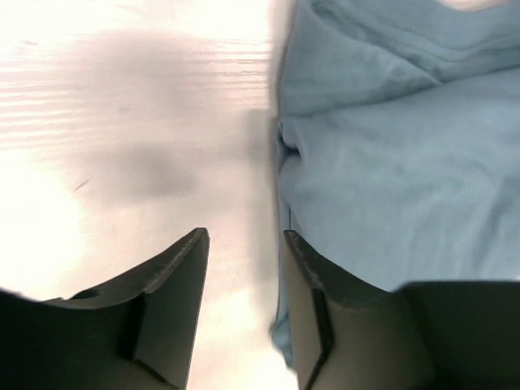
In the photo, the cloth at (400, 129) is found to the right of the gripper.
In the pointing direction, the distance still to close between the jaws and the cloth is 7.4 cm.
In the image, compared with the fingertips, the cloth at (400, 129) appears higher.
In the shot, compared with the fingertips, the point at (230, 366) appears lower.
